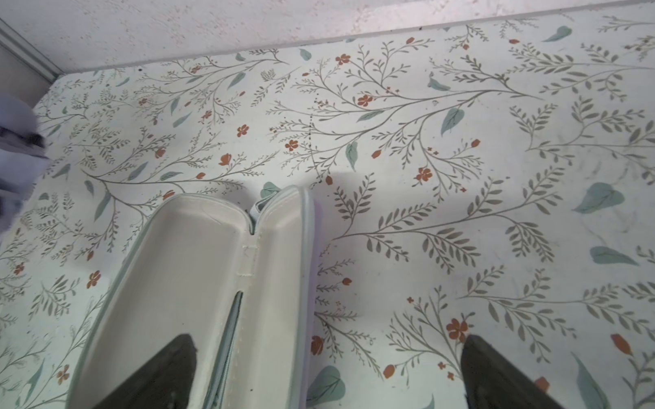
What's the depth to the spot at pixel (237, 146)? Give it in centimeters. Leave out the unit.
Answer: 32.0
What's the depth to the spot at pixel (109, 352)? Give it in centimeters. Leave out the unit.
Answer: 19.6
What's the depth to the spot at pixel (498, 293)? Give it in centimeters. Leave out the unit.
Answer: 18.7
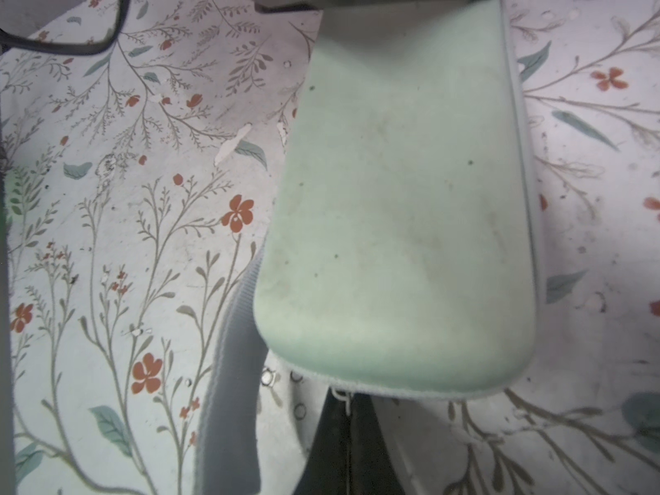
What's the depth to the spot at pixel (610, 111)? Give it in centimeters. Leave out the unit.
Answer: 11.1
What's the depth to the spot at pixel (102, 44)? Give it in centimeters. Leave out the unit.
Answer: 26.1
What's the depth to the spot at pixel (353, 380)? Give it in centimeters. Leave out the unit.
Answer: 7.3
